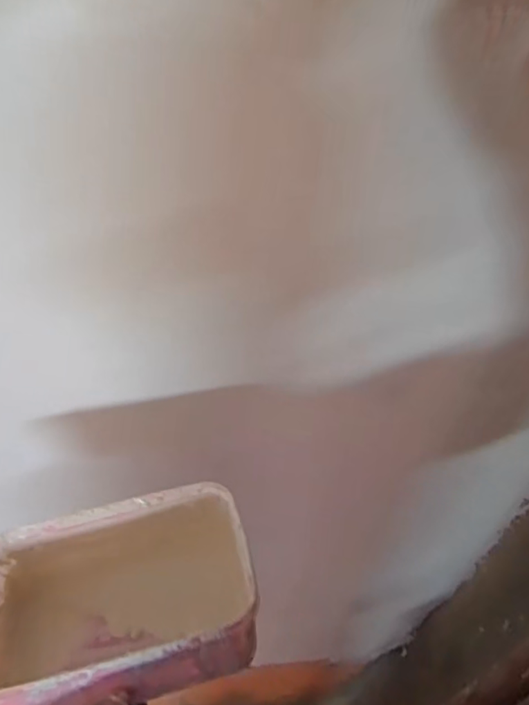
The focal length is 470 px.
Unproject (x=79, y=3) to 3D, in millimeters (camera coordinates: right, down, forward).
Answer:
(-107, -202, 255)

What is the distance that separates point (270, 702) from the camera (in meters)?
1.642

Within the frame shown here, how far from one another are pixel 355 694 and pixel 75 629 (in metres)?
1.660

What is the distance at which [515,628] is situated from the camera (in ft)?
2.746

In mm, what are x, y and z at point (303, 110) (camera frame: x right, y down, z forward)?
(25, -159, 305)

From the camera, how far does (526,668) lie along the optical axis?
2.671 ft

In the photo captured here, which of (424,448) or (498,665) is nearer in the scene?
(424,448)

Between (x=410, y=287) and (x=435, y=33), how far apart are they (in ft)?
0.663

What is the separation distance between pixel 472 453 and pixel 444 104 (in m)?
0.469

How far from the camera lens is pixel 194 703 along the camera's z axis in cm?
157.3

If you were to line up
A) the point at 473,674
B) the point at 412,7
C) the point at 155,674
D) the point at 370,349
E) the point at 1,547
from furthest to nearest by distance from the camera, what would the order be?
the point at 473,674 → the point at 370,349 → the point at 1,547 → the point at 155,674 → the point at 412,7

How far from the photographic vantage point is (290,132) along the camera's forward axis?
1.032 ft

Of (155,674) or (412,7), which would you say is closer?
(412,7)

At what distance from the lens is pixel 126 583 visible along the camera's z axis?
36.8 centimetres

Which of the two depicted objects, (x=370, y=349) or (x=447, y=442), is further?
(x=447, y=442)

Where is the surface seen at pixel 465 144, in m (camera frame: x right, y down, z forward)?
(0.132, -0.138, 0.317)

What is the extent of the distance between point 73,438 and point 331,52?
45.4 cm

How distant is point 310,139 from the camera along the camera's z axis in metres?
0.319

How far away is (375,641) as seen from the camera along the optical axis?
1168mm

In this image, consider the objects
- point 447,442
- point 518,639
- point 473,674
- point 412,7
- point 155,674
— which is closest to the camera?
point 412,7

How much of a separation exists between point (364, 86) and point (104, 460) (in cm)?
46.8

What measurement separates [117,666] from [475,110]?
396mm

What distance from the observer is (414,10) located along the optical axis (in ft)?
0.885
